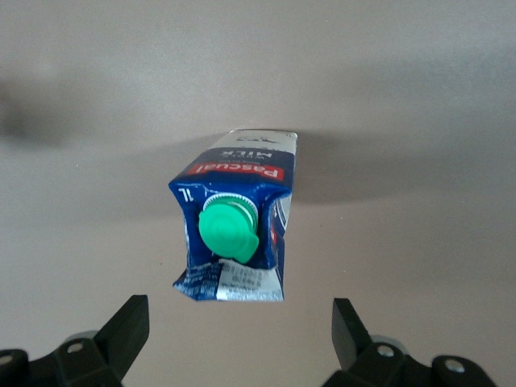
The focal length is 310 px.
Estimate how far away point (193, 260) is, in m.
0.179
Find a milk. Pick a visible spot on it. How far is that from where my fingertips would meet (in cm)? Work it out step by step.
Where the fingertips would meet: at (240, 315), depth: about 16.4 cm
Milk: at (238, 218), depth: about 16.0 cm
Ahead = object depth - fingertip depth = 16.0 - 16.4 = -0.4 cm
Right of the fingertips: about -0.1 cm
Down from the fingertips: about -5.1 cm
Distance = sqrt(ahead^2 + right^2 + down^2) = sqrt((-0.4)^2 + (-0.1)^2 + (-5.1)^2) = 5.1 cm
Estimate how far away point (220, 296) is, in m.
0.177
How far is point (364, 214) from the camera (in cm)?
36.6
